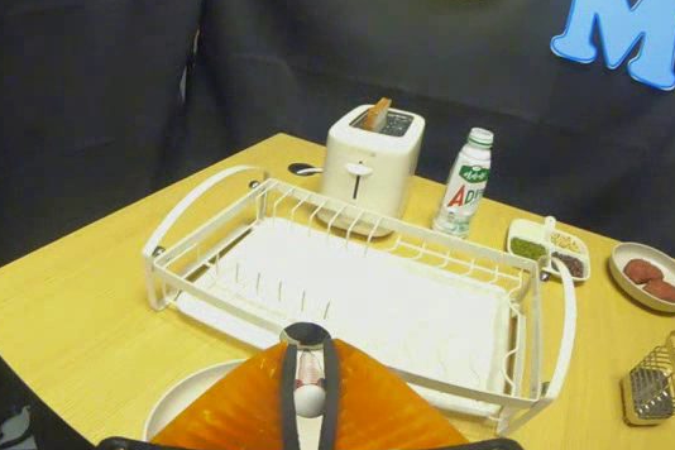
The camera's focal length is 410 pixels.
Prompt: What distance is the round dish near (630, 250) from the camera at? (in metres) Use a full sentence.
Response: The camera sees the round dish near (630, 250) at a depth of 0.629 metres.

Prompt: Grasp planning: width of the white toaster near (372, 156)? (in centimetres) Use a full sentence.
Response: Width-wise, the white toaster near (372, 156) comes in at 12.5 centimetres.

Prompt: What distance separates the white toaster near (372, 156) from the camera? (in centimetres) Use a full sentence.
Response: Looking through the camera, the white toaster near (372, 156) is about 54.1 centimetres away.

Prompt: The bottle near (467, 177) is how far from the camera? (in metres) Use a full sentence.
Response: The distance between the lens and the bottle near (467, 177) is 0.574 metres.

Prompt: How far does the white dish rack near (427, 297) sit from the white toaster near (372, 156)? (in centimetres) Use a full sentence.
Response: From the white toaster near (372, 156) to the white dish rack near (427, 297) it is 22.1 centimetres.

